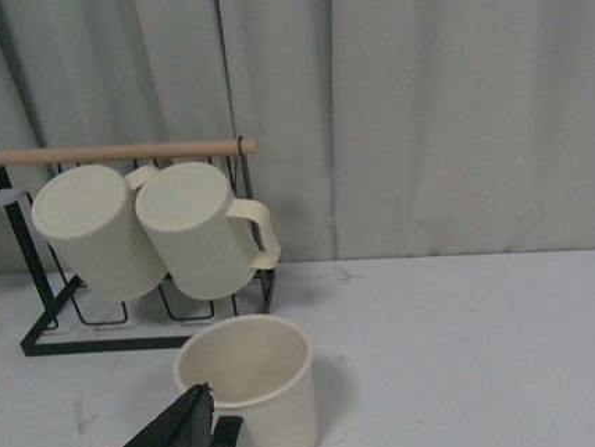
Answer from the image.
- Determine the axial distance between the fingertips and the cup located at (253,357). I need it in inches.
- 10.5 inches more.
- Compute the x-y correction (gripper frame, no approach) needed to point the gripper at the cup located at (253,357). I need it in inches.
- It's 4.0 inches to the left and 8.4 inches down in the gripper's frame.
